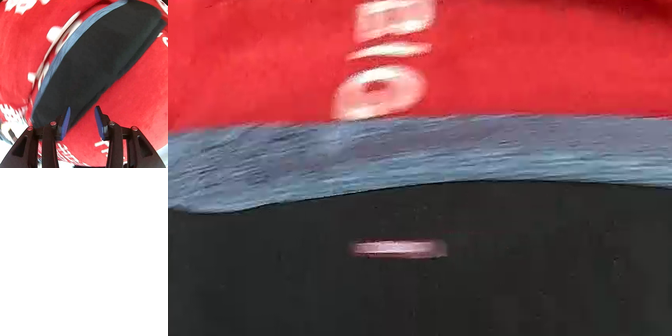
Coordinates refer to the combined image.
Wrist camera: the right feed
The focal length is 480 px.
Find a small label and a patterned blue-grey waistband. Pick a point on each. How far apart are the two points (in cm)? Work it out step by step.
Small label: pixel (398, 248), depth ≈ 17.2 cm
Patterned blue-grey waistband: pixel (534, 162), depth ≈ 18.1 cm
Offset across the image ≈ 6.0 cm
Depth offset = 18.1 − 17.2 = 0.9 cm
Distance = √(offset across the image² + depth offset²) = √(6.0² + 0.9²) = 6.1 cm
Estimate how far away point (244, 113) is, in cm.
21.5
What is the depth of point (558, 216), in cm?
17.4
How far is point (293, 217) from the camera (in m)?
0.177
